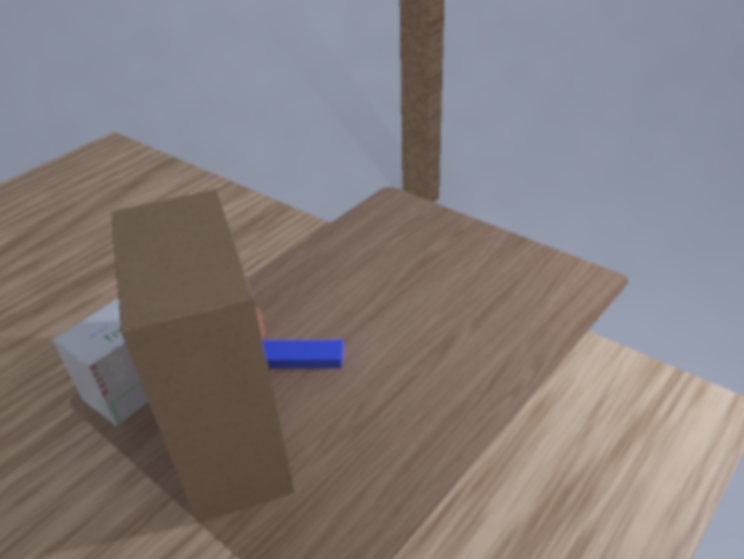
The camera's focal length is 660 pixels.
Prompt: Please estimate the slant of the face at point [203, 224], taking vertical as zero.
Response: 90 degrees

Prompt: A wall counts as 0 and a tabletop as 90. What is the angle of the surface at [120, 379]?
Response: 0 degrees

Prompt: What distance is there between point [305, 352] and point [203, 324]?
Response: 0.231 m

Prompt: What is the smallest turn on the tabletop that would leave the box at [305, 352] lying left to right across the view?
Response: 2 degrees

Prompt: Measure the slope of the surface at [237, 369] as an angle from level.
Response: 90 degrees

